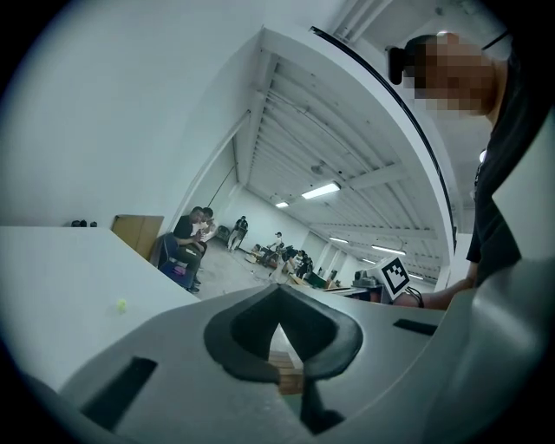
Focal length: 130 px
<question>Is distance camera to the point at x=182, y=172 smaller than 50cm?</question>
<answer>No</answer>
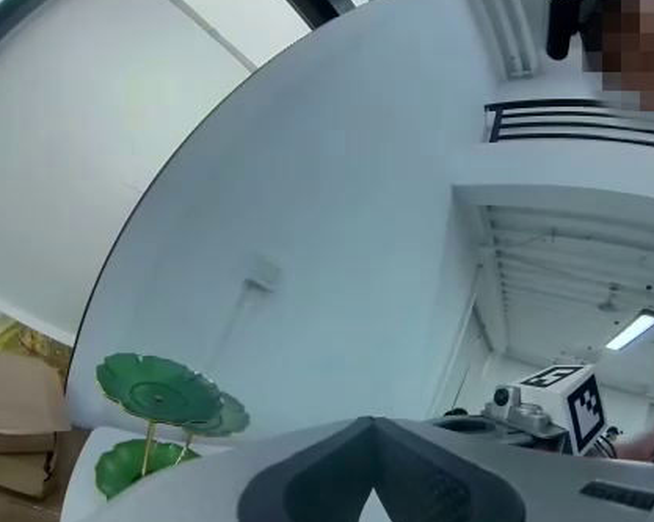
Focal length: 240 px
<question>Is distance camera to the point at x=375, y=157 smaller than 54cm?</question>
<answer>No</answer>
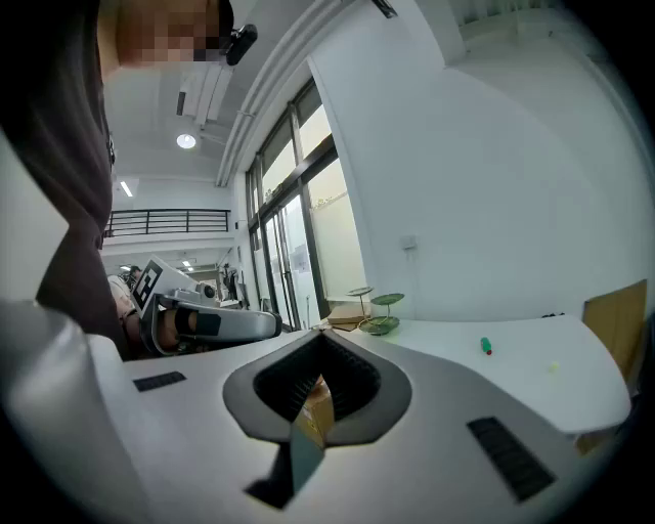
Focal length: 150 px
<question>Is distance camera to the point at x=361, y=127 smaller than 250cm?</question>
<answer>Yes</answer>
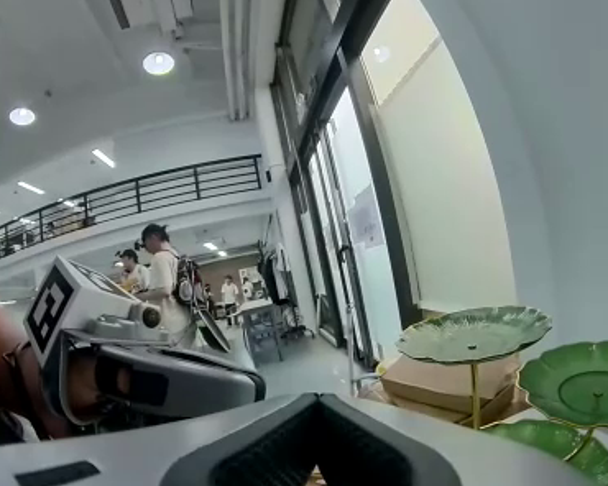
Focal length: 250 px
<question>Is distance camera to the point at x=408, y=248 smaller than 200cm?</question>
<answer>Yes</answer>
